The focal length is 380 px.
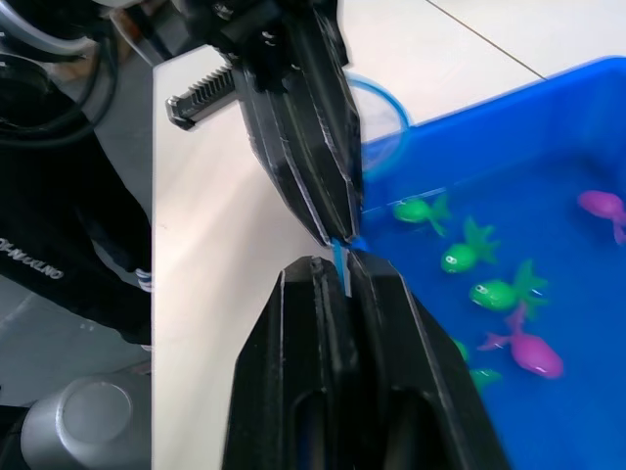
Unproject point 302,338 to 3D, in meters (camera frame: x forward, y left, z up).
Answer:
(0.063, 0.002, -0.018)

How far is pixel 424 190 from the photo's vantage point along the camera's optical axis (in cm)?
26.2

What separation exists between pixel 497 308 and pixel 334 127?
0.155m

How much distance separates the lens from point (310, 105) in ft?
0.366

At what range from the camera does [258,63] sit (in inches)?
4.47

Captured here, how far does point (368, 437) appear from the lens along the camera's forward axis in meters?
0.062

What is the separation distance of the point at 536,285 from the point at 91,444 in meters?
0.356

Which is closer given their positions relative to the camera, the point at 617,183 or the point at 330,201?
the point at 330,201

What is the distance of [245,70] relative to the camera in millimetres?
115

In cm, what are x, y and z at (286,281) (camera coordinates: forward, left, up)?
(7.6, 0.5, -1.0)

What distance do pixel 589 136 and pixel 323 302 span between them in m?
0.258

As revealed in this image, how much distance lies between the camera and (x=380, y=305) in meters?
0.068

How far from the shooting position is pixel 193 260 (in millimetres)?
325

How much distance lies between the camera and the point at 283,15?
0.115 m

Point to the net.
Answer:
(377, 122)

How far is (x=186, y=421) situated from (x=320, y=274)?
21.0cm

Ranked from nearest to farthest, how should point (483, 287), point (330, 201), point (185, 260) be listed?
1. point (330, 201)
2. point (483, 287)
3. point (185, 260)

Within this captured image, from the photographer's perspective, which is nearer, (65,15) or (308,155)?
(308,155)
